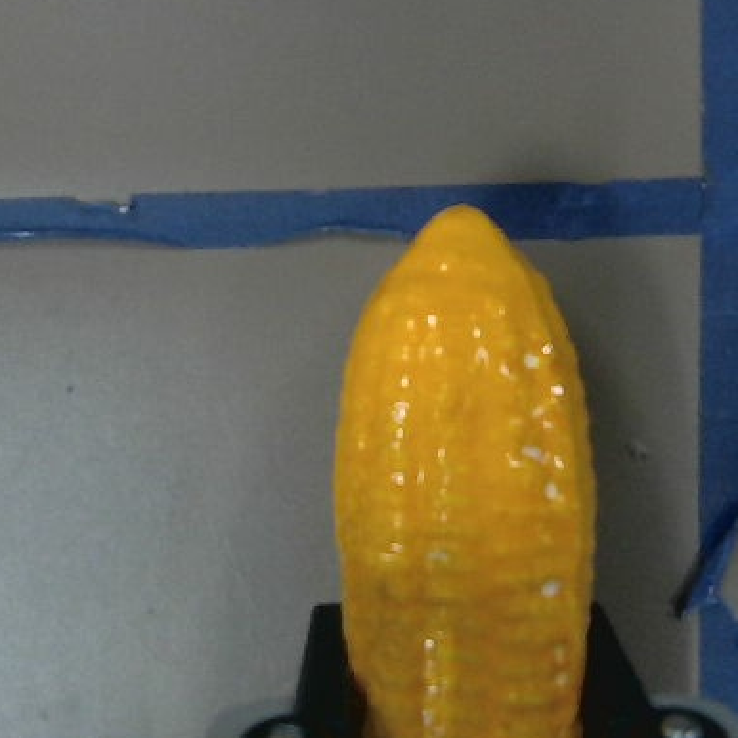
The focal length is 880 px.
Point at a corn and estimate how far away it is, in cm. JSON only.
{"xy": [465, 480], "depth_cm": 13.1}
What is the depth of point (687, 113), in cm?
17.0
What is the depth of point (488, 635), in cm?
12.9
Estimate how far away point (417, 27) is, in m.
0.170
